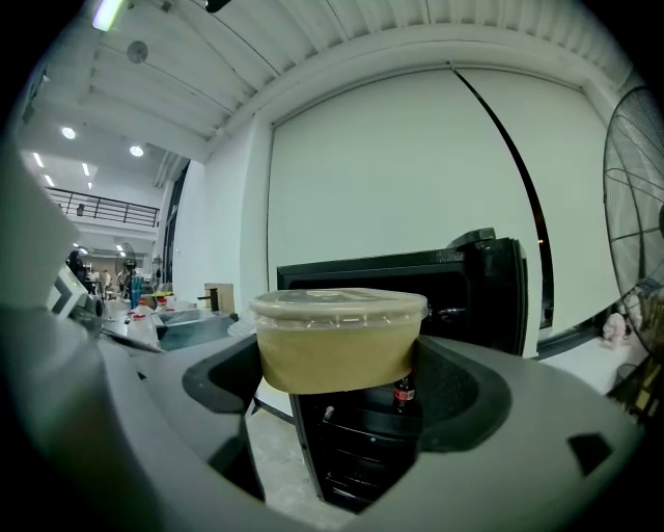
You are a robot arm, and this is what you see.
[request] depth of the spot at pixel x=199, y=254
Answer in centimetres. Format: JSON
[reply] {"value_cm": 137.6}
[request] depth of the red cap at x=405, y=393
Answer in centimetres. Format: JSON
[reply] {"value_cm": 32.5}
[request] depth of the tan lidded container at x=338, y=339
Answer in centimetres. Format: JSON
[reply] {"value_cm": 5.9}
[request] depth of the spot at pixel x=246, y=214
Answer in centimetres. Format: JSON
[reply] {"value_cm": 106.0}
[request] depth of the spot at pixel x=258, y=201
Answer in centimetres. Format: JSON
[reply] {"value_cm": 115.8}
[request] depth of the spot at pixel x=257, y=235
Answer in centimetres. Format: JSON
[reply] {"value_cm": 113.9}
